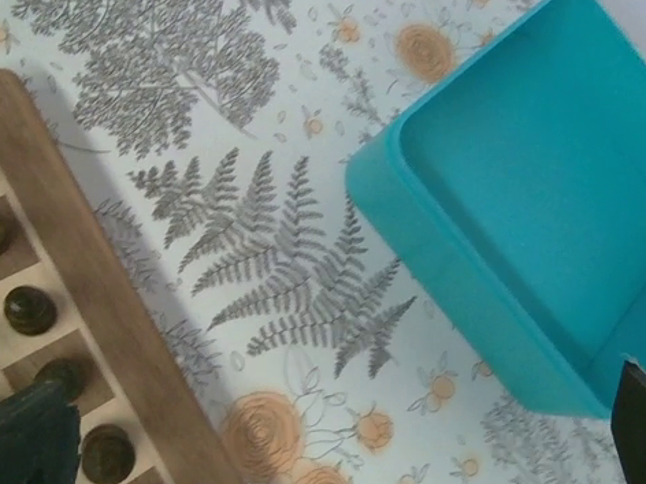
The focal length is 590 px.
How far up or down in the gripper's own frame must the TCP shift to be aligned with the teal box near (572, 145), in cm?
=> down: 6
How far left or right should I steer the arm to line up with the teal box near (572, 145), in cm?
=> right: 14
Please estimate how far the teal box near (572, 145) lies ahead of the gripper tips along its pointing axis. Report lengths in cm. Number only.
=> 29
